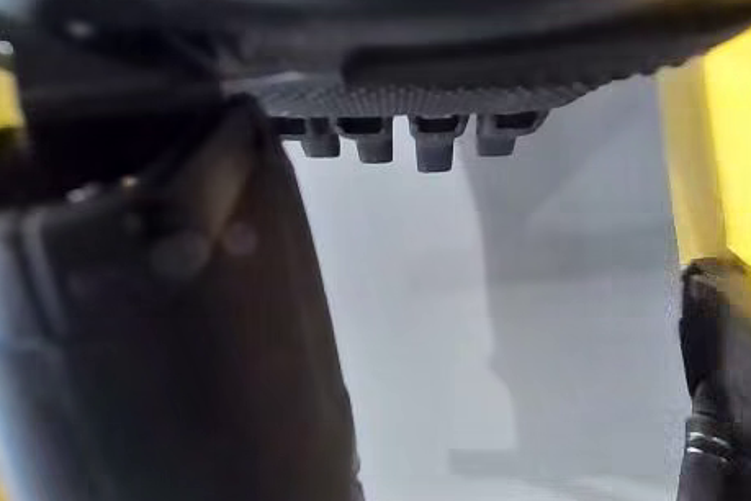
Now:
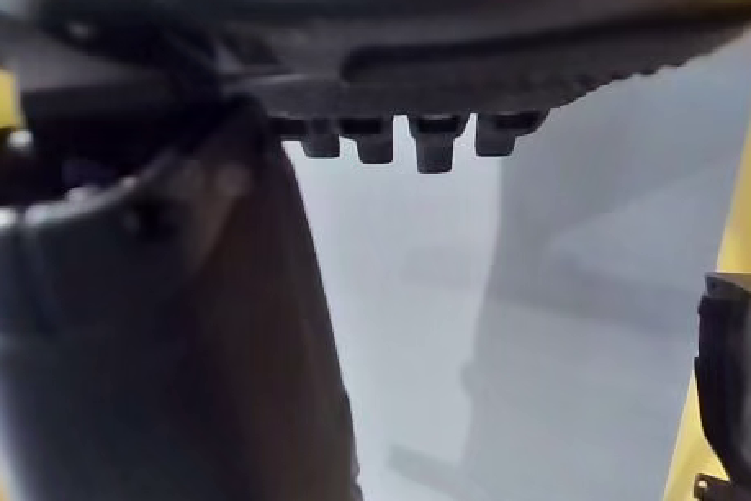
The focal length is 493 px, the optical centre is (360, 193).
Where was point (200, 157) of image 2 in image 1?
on the gripper
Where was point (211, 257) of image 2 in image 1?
on the gripper
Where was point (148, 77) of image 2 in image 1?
on the gripper
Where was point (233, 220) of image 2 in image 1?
on the gripper
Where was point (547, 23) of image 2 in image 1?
on the gripper
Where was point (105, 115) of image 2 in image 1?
on the gripper
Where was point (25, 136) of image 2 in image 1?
on the gripper
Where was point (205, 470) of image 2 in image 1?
on the gripper
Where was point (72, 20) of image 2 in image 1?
on the gripper
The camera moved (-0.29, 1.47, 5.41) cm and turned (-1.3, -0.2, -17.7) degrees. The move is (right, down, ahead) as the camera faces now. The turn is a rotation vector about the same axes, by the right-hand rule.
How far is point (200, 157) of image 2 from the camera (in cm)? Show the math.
Same point in image 1: it moves with the camera, so can't triangulate
Depth ≈ 5.3 cm
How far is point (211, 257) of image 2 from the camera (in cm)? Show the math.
Same point in image 1: it moves with the camera, so can't triangulate
Depth ≈ 4.9 cm
